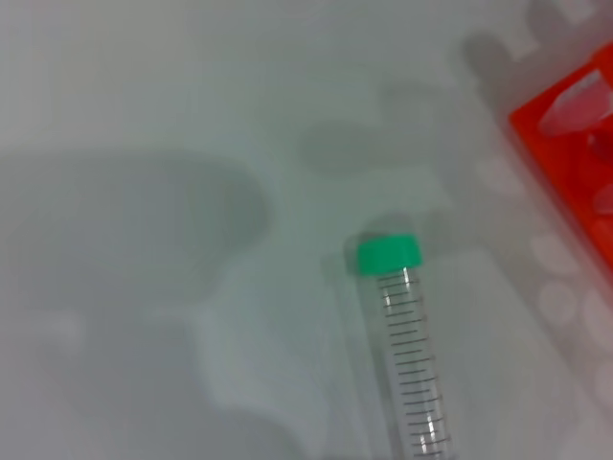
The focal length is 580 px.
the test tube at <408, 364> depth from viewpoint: 7.5 in
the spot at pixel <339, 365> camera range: 7.6 in
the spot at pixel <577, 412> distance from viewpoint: 8.4 in
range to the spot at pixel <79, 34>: 7.6 in
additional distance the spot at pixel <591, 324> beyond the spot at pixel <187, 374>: 1.6 in
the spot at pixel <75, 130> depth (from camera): 7.4 in
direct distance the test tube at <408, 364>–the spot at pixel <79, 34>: 6.0 in
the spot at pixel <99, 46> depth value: 7.7 in
